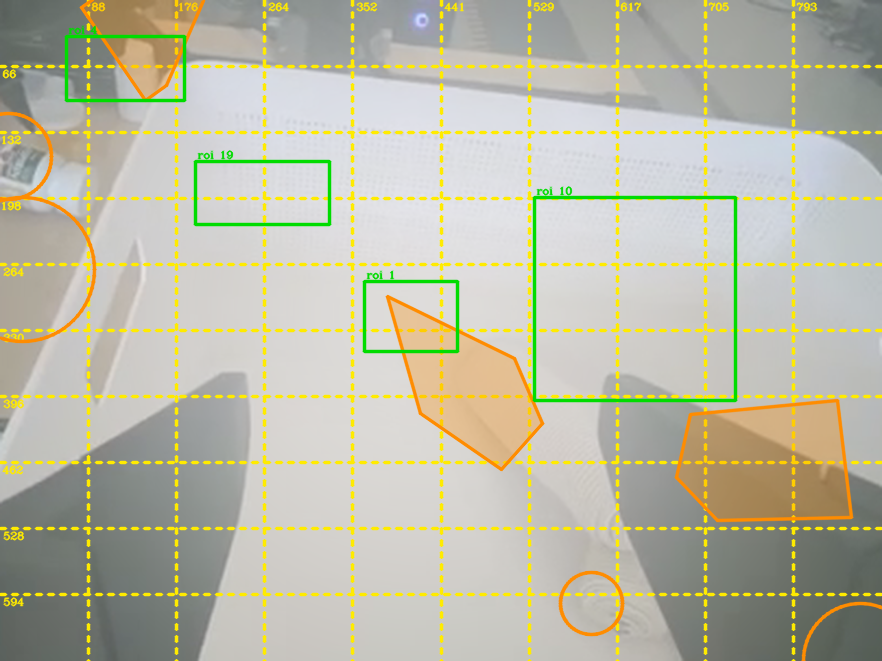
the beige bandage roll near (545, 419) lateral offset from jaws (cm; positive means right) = 11.5
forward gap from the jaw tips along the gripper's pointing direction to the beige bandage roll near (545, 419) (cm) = 30.4
